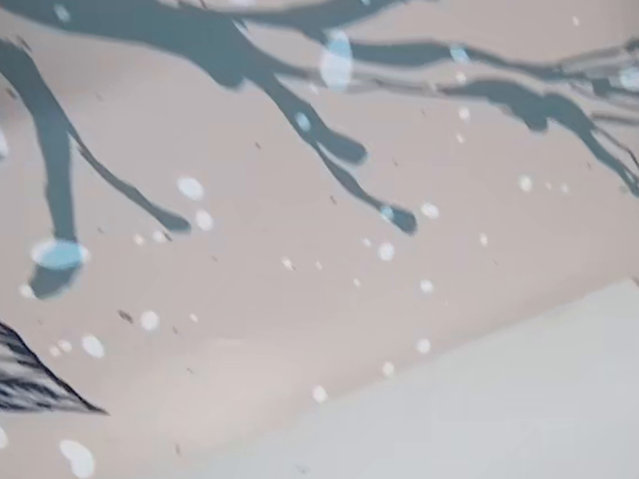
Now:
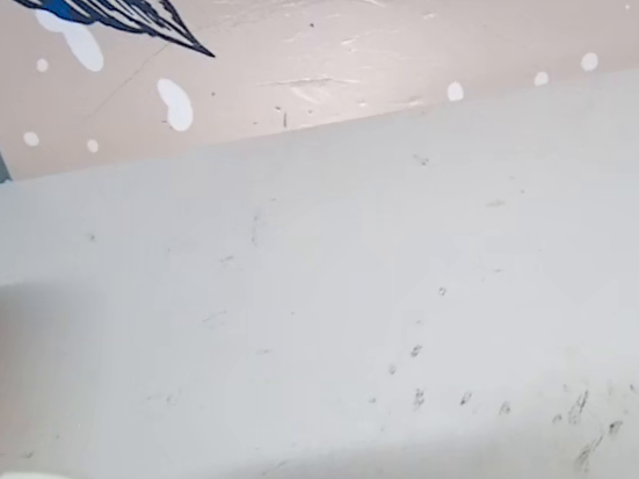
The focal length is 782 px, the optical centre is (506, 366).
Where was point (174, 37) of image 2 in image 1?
[70, 406]
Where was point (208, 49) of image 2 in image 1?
[101, 408]
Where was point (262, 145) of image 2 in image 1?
[162, 478]
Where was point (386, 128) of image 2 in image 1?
[267, 441]
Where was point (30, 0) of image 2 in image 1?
out of view
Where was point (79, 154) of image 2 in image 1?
out of view
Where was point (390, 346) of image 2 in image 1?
out of view
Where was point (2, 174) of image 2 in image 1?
out of view
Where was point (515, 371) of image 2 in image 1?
out of view
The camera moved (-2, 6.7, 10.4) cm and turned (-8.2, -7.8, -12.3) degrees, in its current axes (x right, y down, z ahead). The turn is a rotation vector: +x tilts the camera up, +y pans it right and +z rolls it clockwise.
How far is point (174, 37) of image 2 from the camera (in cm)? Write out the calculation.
In image 1: (70, 406)
Lens distortion: small, but non-square pixels can throw off triangulation
Estimated depth ≈ 44.1 cm
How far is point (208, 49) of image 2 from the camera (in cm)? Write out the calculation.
In image 1: (101, 408)
Lens distortion: small, but non-square pixels can throw off triangulation
Estimated depth ≈ 44.5 cm
